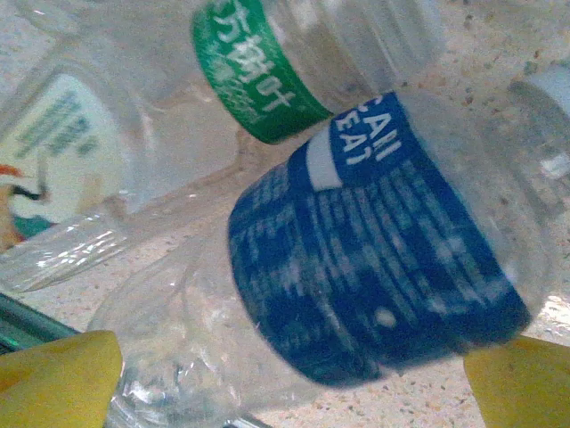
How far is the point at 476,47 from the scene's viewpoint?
0.097 metres

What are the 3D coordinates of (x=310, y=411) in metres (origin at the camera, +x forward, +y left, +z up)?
(0.161, -0.011, -0.090)

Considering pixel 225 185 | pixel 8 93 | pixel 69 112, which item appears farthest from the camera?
pixel 8 93

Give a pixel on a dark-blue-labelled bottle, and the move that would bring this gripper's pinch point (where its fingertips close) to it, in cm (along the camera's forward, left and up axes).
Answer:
(383,276), offset (-3.2, -1.5, 2.4)

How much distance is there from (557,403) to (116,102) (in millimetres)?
110

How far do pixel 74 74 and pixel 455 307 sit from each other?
9.6 centimetres

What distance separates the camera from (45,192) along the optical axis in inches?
3.79

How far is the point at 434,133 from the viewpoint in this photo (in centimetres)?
6.7

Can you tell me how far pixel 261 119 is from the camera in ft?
0.267

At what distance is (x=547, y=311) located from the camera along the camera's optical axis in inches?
4.32

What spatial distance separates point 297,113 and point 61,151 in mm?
62

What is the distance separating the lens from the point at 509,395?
0.251 ft

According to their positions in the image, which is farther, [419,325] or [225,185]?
[225,185]

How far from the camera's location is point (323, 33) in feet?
0.224

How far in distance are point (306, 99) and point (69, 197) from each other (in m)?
0.068

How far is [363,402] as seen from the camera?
5.82 inches

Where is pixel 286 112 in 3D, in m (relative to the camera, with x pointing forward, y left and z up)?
(0.080, 0.000, 0.024)

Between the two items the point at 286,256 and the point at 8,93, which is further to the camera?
the point at 8,93
